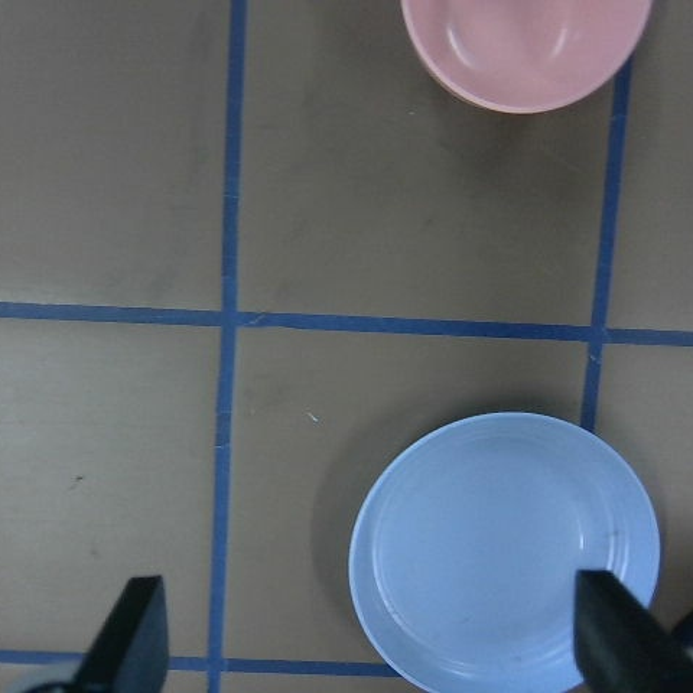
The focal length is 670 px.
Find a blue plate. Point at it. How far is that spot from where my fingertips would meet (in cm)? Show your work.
Where the fingertips would meet: at (366, 590), depth ~ 16.0 cm
Blue plate: at (504, 547), depth ~ 45.2 cm
Forward = object depth - fingertip depth = 45.2 - 16.0 = 29.2 cm
Right of the fingertips ~ 11.5 cm
Down from the fingertips ~ 7.6 cm
Total distance = sqrt(forward**2 + right**2 + down**2) = sqrt(29.2**2 + 11.5**2 + 7.6**2) = 32.3 cm
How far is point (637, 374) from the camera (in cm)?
44.0
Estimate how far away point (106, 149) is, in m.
0.417
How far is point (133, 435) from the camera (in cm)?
44.0
